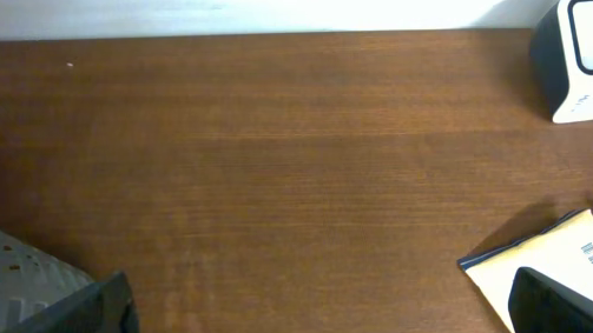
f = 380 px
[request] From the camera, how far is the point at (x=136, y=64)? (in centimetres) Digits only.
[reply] 48.3
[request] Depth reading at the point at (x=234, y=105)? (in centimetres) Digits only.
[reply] 45.3
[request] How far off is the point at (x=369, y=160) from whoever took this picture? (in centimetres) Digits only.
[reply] 41.8
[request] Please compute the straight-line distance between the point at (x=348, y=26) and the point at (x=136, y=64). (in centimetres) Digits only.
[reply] 26.9
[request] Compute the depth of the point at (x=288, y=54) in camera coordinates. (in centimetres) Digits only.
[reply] 47.6
